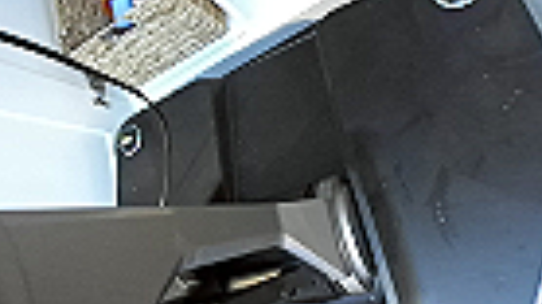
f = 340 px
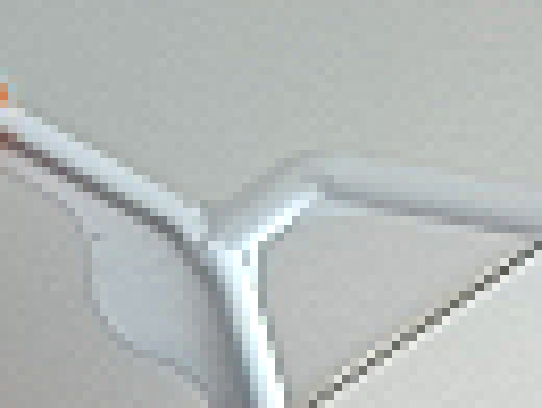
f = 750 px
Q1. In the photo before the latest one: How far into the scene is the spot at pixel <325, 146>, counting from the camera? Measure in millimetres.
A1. approx. 476 millimeters

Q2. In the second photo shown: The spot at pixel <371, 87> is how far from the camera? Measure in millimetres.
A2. approx. 393 millimeters

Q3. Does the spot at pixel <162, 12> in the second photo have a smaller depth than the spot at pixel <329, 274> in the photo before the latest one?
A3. no

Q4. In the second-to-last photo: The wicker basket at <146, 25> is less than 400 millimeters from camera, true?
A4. no

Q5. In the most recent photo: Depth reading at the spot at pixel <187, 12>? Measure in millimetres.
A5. approx. 387 millimeters

